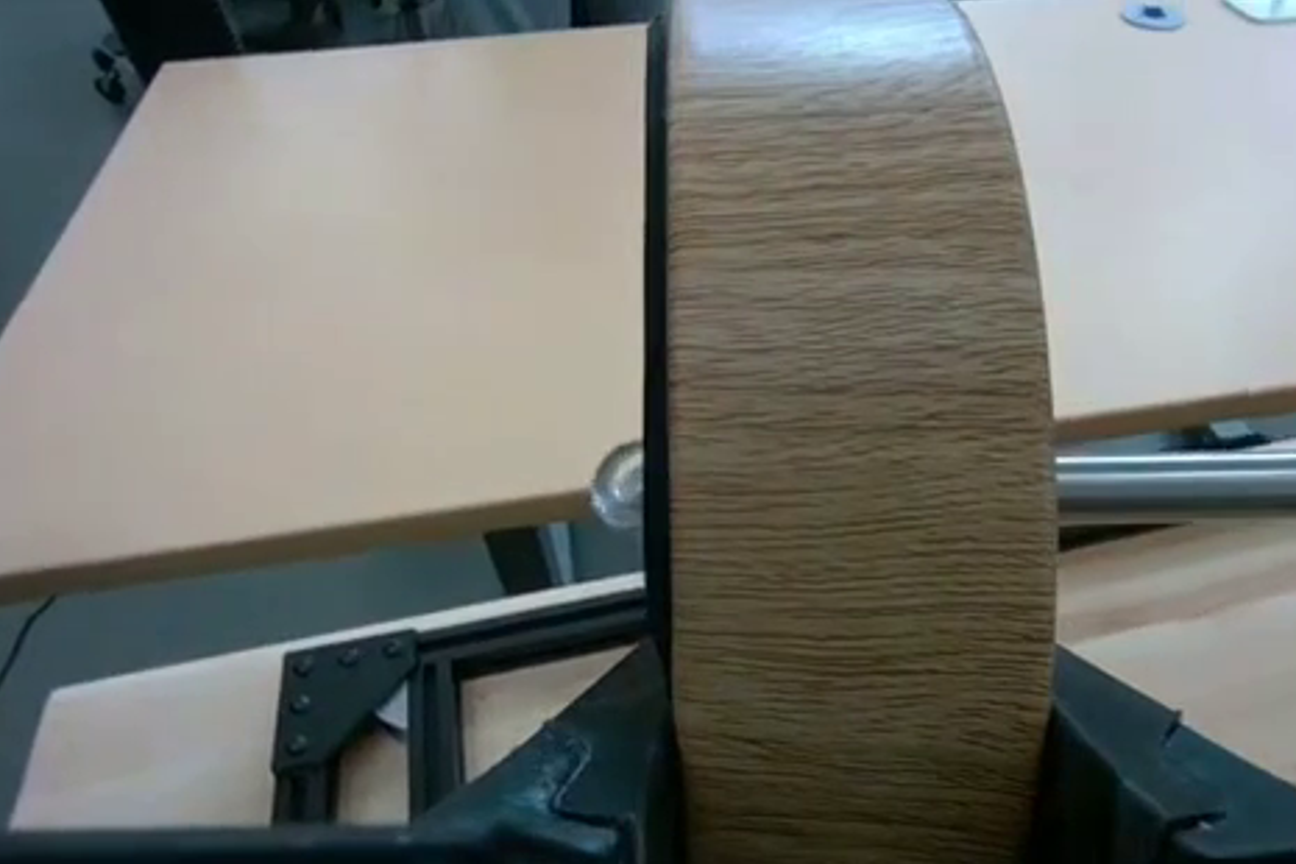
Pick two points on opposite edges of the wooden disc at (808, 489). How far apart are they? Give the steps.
True span ≈ 3.5 cm
Endpoints: (671, 493), (1053, 483)
Span in the image = sqrt((1053 - 671)^2 + (493 - 483)^2) = 382 px
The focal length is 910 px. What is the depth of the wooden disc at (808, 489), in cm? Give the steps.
Distance = focal length * true span / span in the image = 910 * 3.5 / 382 = 8.3 cm
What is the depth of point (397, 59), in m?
0.967
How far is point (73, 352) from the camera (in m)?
0.636
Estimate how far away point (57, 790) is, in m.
0.395
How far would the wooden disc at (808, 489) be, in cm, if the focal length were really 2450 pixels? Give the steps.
Distance = focal length * true span / span in the image = 2450 * 3.5 / 382 = 22.4 cm
